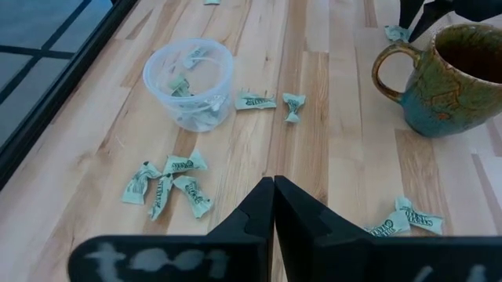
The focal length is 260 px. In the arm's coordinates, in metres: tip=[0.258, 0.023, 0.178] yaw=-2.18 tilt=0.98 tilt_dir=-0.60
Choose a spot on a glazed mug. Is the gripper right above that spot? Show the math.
Glazed mug: pixel (450, 99)
Spot straight below the gripper: (266, 268)
Gap right in the image ≈ 0.193 m
Gap up in the image ≈ 0.143 m
Image right, in the arm's axes = (cos(yaw), sin(yaw)) = (cos(-2.18), sin(-2.18)) = (-0.572, -0.820)
Image up, in the arm's axes = (-sin(yaw), cos(yaw)) = (0.820, -0.572)
Move = gap right × image right + gap up × image up = 0.193 × (-0.572, -0.820) + 0.143 × (0.820, -0.572) = (0.007, -0.240) m
New position = tip + move = (0.258, 0.023) + (0.007, -0.240) = (0.265, -0.217) m
Distance to move = √(0.007² + (-0.240)²) = 0.240 m
Lined up (within 0.02 m)? 0.240 ≥ 0.02, so no
